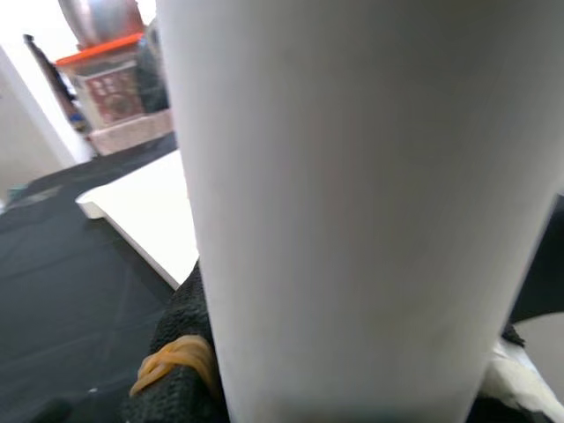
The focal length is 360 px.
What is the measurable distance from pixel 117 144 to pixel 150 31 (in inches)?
14.44

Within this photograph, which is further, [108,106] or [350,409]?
[108,106]

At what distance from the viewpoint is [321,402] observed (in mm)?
63

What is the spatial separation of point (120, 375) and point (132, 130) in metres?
1.02

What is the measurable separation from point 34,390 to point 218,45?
36.2 centimetres

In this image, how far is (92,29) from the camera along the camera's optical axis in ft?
3.64

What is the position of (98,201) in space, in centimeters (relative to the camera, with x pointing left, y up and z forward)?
(27.6, 0.7, 53.5)

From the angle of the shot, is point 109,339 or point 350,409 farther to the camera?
point 109,339

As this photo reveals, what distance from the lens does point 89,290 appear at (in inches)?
15.74

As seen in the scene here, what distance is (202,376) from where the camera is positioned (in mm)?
66

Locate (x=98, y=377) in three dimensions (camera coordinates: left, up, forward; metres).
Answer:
(0.146, -0.137, 0.283)

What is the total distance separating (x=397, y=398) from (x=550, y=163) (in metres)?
0.04

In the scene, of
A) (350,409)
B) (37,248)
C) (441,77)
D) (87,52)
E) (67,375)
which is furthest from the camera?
(87,52)

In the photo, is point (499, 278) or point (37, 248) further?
point (37, 248)

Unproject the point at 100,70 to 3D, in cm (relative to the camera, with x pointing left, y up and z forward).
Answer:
(56.8, 42.4, 111.3)

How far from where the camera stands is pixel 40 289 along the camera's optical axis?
43.9 cm

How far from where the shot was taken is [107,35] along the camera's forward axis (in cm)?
111.5

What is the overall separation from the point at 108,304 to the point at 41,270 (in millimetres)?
193

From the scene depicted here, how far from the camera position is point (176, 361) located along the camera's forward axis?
0.07 m

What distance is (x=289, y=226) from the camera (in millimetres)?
48

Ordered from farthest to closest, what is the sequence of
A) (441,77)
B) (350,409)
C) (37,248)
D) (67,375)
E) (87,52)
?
(87,52) → (37,248) → (67,375) → (350,409) → (441,77)

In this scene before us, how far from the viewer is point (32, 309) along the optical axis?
0.41 meters

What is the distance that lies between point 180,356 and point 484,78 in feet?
0.21
